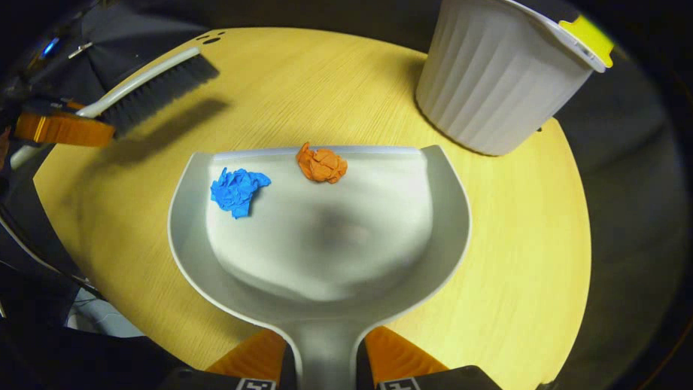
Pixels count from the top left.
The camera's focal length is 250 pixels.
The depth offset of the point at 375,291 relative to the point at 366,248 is -2.5 cm.
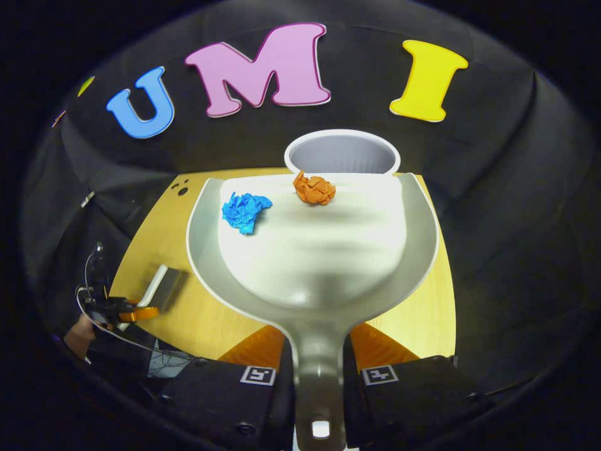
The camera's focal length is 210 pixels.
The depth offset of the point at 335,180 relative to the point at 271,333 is 6.7 cm.
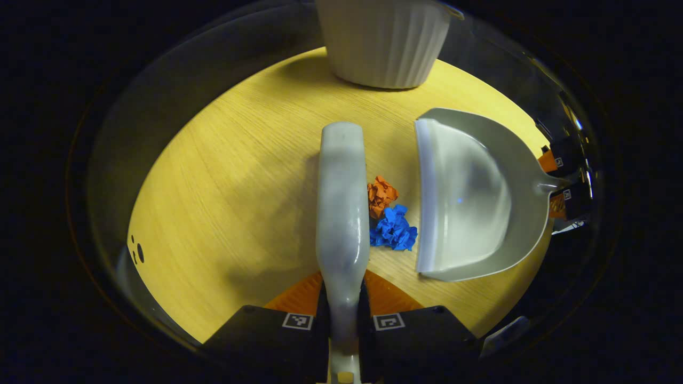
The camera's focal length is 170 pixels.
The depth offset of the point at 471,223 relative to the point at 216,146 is -4.6 cm.
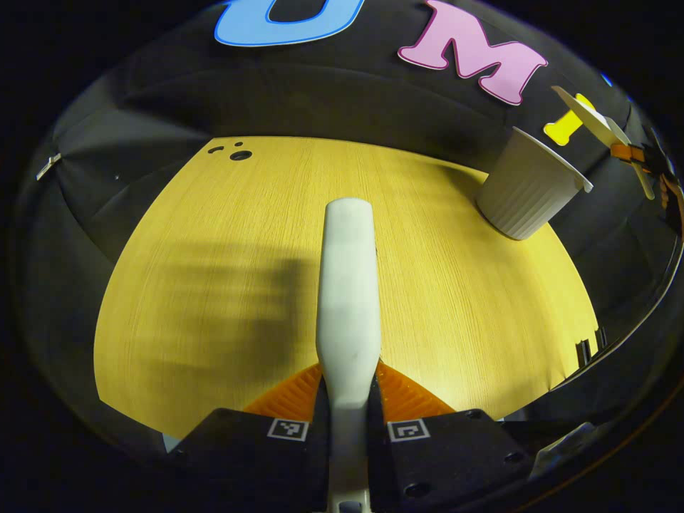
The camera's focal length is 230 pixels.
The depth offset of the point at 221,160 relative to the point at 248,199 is 6.7 cm.
